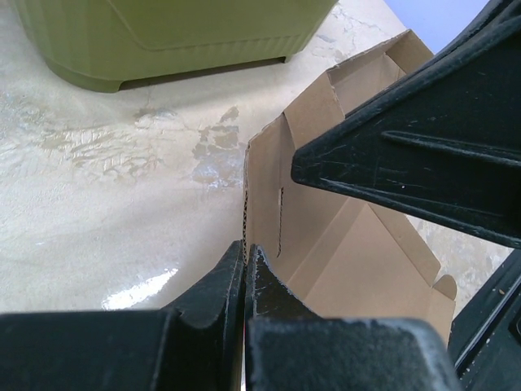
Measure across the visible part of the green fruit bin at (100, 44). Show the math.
Physical size ~ 30.0 cm
Edges: (36, 46), (304, 46)
Size in pixels = 304 - 36 = 268 px
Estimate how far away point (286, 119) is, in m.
0.15
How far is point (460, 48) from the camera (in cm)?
9.5
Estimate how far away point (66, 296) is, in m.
0.22
